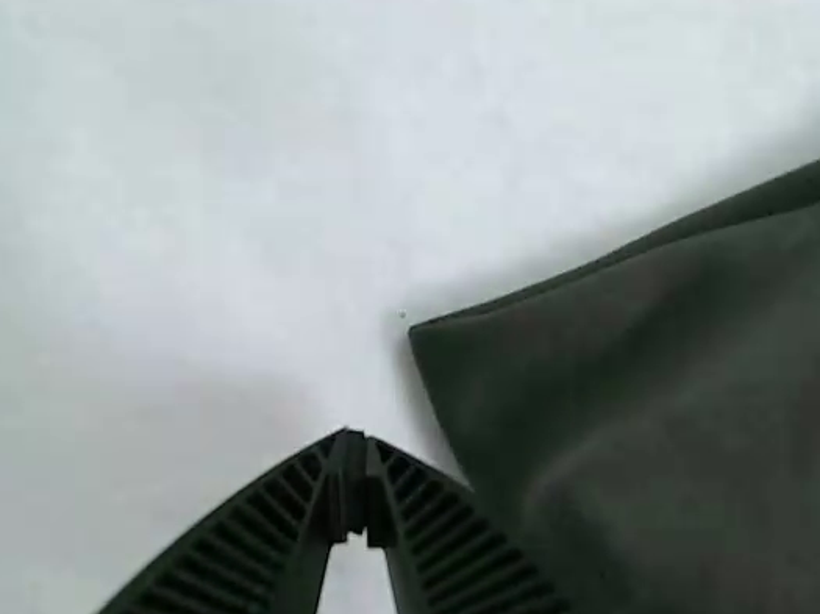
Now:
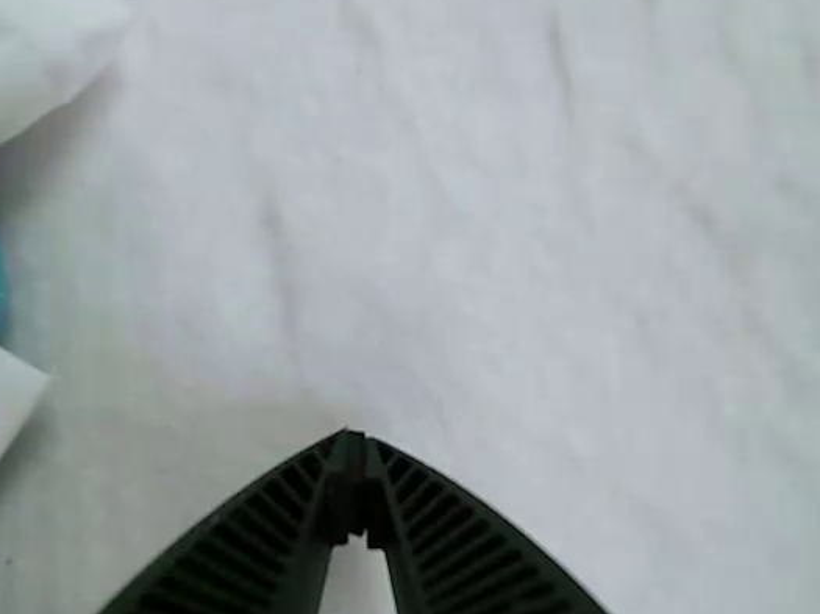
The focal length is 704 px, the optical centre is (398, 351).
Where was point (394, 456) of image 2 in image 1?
on the gripper
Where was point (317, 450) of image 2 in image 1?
on the gripper
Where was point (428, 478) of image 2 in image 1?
on the gripper
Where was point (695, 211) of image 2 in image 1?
out of view
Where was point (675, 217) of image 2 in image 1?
out of view
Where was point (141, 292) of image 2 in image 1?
out of view
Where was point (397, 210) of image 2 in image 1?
out of view
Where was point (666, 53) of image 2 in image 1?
out of view
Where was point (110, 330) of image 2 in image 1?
out of view
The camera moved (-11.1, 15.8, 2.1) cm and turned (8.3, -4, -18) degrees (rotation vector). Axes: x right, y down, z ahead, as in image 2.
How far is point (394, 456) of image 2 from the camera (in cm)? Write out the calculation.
In image 1: it moves with the camera, so can't triangulate
Depth ≈ 11.9 cm
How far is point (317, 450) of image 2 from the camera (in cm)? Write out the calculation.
In image 1: it moves with the camera, so can't triangulate
Depth ≈ 12.1 cm
